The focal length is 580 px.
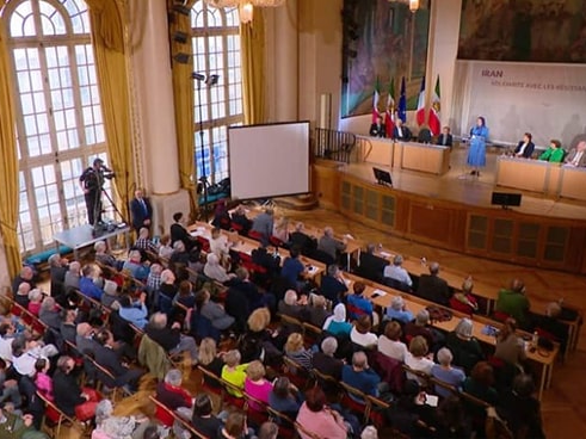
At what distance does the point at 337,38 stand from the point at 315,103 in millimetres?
1531

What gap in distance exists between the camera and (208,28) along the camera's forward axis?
1141cm

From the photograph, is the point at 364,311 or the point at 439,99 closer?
the point at 364,311

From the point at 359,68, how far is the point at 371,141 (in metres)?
1.91

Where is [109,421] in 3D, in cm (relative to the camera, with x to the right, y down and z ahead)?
(-154, 170, 473)

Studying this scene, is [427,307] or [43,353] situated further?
[427,307]

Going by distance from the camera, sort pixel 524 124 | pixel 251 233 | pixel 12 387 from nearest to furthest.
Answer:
1. pixel 12 387
2. pixel 251 233
3. pixel 524 124

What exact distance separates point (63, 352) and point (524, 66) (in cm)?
1297

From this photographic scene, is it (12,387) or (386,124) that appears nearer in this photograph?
(12,387)

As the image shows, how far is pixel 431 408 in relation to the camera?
5.01 metres

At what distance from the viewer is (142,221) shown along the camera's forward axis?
9.89 m

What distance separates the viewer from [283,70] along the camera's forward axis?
12.6 metres

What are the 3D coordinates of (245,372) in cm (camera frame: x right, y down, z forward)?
(-45, 144, 543)

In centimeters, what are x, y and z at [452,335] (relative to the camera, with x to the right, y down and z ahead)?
(161, 118, 605)

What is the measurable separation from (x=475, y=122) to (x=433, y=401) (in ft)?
38.7

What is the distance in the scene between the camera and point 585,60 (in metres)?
13.3

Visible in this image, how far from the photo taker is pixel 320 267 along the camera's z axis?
319 inches

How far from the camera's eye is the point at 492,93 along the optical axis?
15.5 metres

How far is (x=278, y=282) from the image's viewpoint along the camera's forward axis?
23.9 ft

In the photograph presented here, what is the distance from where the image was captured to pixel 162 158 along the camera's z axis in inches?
404

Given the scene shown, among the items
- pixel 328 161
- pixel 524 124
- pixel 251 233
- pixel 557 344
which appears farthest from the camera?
pixel 524 124

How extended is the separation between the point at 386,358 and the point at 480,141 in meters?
8.40

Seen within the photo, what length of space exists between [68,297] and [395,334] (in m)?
4.14
